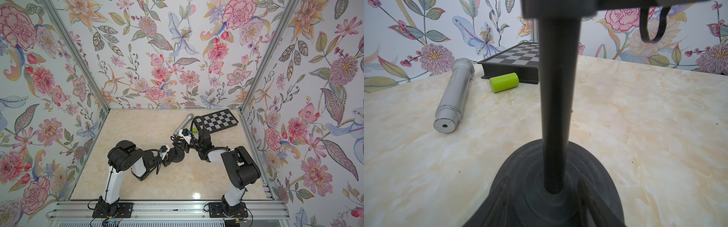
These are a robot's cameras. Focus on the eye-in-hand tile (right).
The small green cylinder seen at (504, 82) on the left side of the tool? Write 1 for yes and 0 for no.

1

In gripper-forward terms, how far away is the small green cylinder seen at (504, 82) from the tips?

8.1 inches

